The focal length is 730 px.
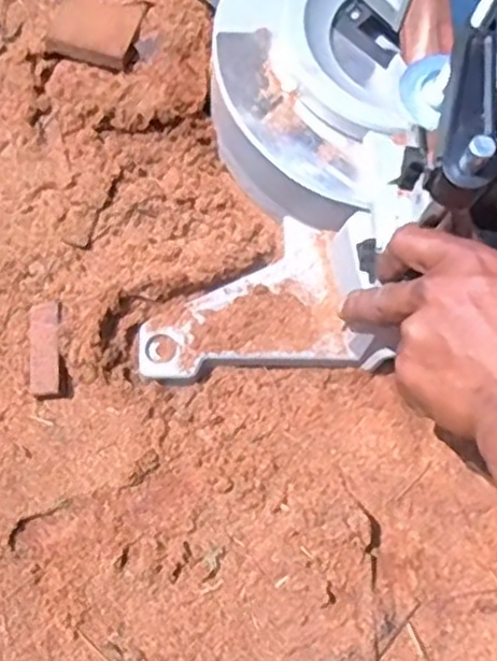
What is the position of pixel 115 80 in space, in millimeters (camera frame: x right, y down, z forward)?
(-101, -188, 561)

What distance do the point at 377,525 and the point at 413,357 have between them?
0.160 metres

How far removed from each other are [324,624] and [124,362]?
0.222m

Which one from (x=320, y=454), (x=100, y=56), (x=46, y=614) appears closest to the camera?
(x=46, y=614)

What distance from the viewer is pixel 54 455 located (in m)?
0.479

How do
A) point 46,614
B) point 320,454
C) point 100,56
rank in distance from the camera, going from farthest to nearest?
point 100,56, point 320,454, point 46,614

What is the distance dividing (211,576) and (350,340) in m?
0.185

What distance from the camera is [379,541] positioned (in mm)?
483

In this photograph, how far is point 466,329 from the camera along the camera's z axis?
0.363 m

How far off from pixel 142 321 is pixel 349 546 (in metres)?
0.207

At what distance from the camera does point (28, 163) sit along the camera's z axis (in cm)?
55.1

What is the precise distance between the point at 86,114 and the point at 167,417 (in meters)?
0.236

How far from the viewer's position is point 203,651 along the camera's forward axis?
17.72 inches

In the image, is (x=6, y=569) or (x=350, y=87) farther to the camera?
(x=350, y=87)

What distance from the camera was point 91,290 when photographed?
504 mm

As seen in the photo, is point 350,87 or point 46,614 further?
point 350,87

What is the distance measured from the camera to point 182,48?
574 millimetres

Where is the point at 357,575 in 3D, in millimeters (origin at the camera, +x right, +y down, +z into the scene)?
(71, 159, 466)

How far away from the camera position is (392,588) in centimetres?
47.3

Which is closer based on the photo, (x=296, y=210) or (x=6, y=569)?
(x=6, y=569)

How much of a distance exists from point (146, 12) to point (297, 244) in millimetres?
224

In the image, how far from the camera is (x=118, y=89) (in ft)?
1.840

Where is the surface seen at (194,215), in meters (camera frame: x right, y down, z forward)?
(-0.040, -0.084, 0.541)
